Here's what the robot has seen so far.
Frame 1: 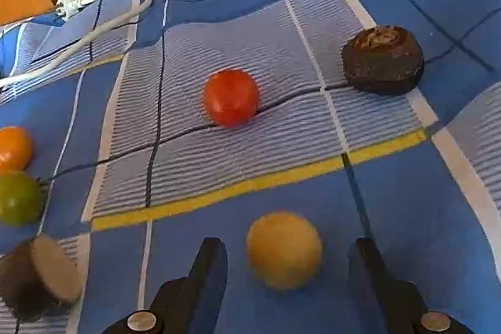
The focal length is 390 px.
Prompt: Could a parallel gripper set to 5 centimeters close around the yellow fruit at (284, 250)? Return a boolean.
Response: true

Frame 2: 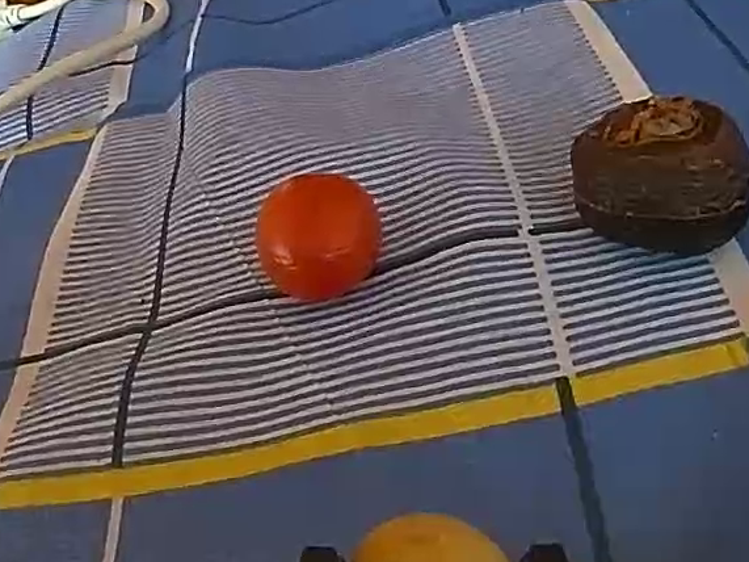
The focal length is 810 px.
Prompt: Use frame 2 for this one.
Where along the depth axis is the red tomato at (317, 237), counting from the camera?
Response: The range from the camera to the red tomato at (317, 237) is 17.2 centimeters.

